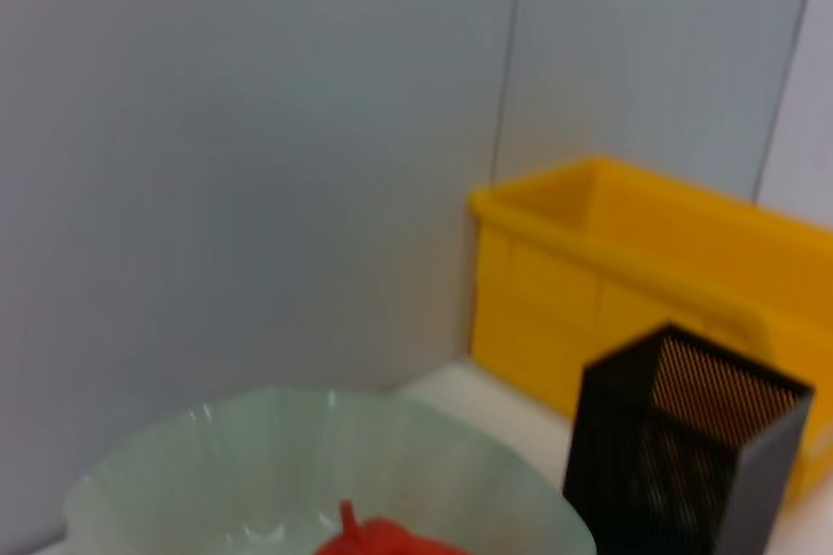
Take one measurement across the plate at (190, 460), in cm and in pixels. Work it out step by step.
True span ≈ 20.9 cm
Opposite edges: (73, 490), (558, 490)
Span in pixels = 558 - 73 = 485 px
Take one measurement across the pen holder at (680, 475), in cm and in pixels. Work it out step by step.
True span ≈ 9.7 cm
Opposite edges: (573, 426), (782, 496)
Span in pixels = √((782 - 573)² + (496 - 426)²) = 220 px
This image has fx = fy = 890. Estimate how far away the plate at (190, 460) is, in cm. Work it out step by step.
Distance = focal length × true span / span in pixels = 890 × 20.9 / 485 = 38.4 cm
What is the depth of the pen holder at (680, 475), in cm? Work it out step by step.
Distance = focal length × true span / span in pixels = 890 × 9.7 / 220 = 39.2 cm
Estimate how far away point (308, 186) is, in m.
0.47
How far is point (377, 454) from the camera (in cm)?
44.0
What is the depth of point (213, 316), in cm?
45.4
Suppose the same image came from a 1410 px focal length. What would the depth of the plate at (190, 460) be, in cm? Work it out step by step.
Distance = focal length × true span / span in pixels = 1410 × 20.9 / 485 = 60.8 cm
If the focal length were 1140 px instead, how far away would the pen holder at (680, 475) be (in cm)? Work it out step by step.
Distance = focal length × true span / span in pixels = 1140 × 9.7 / 220 = 50.3 cm
